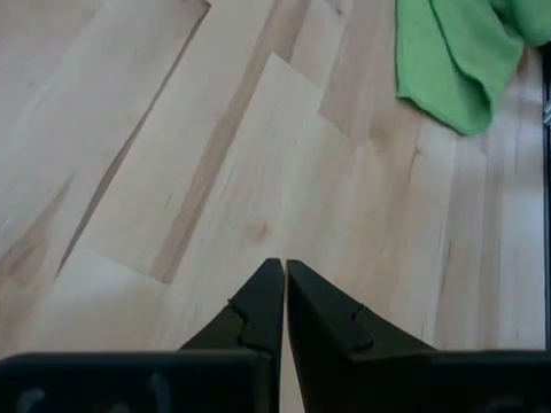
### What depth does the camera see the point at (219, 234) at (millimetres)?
182 mm

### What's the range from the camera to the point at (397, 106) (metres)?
0.288 m

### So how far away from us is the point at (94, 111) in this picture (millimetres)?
160 mm

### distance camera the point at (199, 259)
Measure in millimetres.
173 mm

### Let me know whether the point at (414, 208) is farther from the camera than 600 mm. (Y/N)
N

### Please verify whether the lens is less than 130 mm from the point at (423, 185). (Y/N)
N

